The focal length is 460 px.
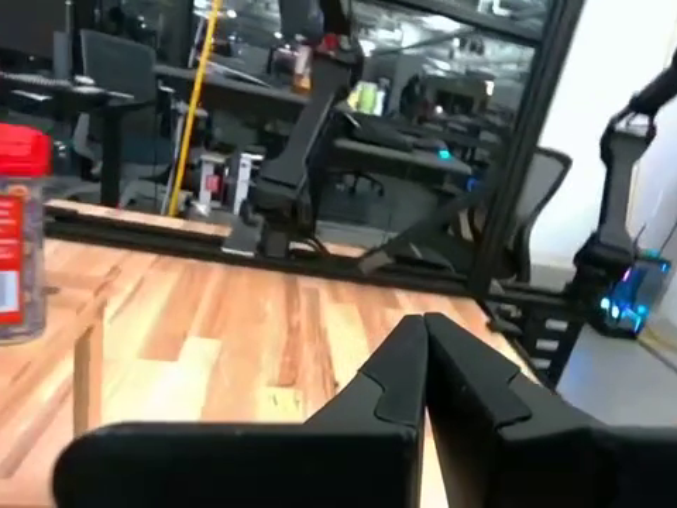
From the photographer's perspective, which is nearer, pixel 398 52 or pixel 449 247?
pixel 449 247

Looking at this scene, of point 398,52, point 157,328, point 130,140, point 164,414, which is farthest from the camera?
point 398,52

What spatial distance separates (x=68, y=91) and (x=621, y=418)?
2485 mm

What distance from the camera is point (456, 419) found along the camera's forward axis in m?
0.071

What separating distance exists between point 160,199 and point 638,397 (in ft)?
8.676

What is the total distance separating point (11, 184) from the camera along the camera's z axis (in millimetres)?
193

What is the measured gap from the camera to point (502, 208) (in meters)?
0.718

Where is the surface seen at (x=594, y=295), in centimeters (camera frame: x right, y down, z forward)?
(47.7, 7.8, 81.1)

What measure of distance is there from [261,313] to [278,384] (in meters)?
0.147

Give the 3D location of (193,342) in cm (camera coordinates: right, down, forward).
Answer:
(-16.1, 9.9, 52.4)

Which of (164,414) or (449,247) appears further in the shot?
(449,247)

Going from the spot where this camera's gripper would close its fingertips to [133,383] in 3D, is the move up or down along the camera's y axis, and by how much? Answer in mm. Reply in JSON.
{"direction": "down", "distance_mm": 103}

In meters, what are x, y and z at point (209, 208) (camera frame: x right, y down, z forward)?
(-0.820, -0.293, 3.000)

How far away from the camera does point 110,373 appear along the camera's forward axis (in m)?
0.453

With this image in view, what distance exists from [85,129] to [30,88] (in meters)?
0.996

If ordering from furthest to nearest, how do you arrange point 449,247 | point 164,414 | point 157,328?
point 449,247, point 157,328, point 164,414

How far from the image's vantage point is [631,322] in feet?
8.403

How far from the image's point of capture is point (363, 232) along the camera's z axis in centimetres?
340.1

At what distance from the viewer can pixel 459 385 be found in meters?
0.069

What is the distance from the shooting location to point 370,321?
0.647 metres

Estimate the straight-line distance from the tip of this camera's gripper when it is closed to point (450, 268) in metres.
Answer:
0.763

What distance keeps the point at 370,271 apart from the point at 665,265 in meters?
2.567

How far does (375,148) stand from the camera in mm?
1058

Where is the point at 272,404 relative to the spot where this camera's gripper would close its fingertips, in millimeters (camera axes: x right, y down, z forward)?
(-82, 127, 342)

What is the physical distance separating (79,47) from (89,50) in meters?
0.081

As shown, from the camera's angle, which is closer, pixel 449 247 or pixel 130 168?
pixel 449 247

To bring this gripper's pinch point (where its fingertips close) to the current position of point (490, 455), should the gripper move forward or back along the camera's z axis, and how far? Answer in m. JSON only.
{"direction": "back", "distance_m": 0.052}
